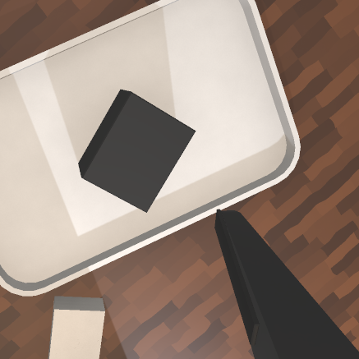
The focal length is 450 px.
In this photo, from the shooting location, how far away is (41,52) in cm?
32.9

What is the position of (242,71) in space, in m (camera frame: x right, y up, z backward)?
(0.051, 0.087, -0.370)

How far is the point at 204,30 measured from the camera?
1.163ft

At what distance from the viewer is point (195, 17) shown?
0.350 m

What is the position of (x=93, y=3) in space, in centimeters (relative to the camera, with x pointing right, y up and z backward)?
(-6.5, 13.2, -33.1)

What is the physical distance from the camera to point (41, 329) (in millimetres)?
378

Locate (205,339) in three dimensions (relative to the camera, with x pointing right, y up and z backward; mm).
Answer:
(23, -148, -421)

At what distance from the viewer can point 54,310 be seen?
35.3cm

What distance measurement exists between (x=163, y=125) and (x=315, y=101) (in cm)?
15.7

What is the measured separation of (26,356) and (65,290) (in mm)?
69

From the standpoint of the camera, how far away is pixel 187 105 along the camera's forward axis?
0.364 metres

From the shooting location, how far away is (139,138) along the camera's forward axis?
0.304 m

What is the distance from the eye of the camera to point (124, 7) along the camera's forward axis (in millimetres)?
337

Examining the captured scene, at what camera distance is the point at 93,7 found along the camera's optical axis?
331 mm

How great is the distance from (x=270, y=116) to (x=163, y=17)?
4.75 inches
